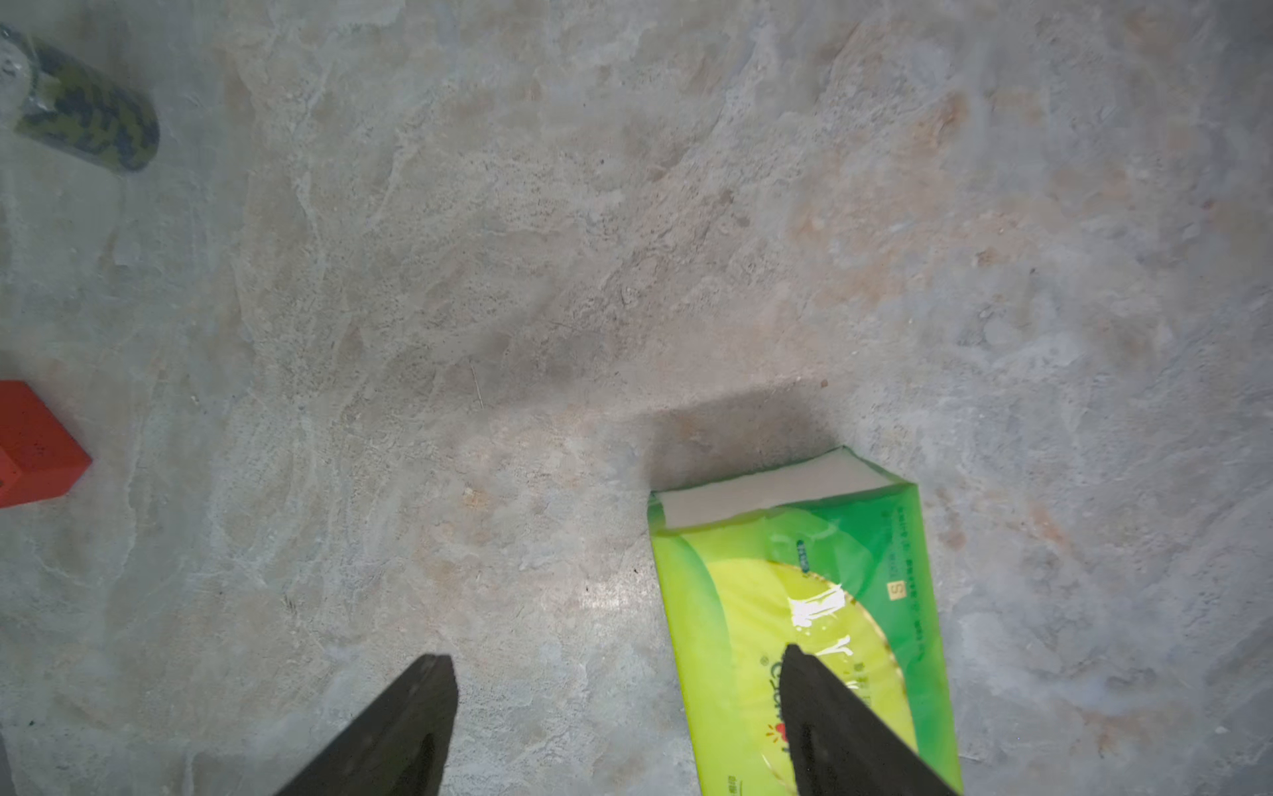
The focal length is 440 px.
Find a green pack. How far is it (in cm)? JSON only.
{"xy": [789, 551], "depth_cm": 15.3}
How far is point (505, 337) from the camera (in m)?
0.220
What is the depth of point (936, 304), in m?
0.202
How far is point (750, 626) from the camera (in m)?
0.154
